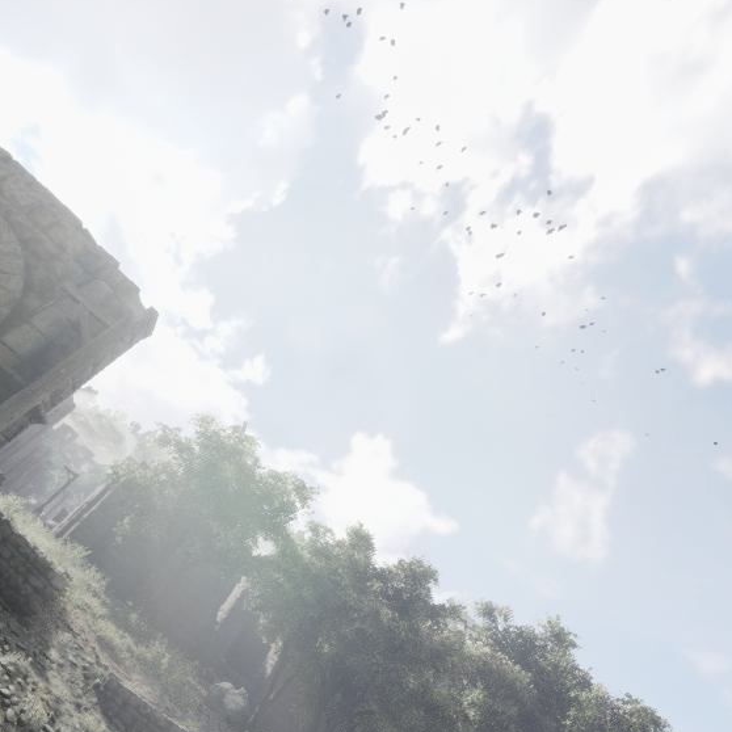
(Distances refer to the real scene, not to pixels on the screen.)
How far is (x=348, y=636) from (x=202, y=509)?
24.0ft

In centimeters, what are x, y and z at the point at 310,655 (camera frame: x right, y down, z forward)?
(-216, 1085, 1555)

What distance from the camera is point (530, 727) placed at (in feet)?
65.7

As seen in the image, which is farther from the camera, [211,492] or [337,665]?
[211,492]

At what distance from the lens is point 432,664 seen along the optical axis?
45.6 feet

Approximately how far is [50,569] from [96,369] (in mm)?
5303

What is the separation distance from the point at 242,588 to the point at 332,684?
13178mm

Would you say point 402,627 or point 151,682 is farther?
point 402,627

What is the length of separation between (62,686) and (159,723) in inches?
96.2

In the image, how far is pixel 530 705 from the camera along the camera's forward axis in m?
19.9

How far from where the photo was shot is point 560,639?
76.6 ft

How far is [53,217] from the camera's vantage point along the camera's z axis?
10.2 metres

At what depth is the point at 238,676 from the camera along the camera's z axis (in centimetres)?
2474

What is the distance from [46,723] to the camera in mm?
5820

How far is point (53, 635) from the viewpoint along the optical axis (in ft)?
25.9

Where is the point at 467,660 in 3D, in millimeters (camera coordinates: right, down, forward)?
(3667, 10880, 15605)

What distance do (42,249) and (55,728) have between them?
9600 millimetres

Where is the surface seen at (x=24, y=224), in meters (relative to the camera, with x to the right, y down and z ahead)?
(-8.28, -3.39, 9.73)

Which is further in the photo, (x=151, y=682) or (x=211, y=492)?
(x=211, y=492)

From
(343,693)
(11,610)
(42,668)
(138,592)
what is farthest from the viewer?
(138,592)

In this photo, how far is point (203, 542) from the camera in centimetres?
1806

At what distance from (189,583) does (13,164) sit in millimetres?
22782

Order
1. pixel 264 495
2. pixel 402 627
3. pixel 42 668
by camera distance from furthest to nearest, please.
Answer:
pixel 264 495, pixel 402 627, pixel 42 668
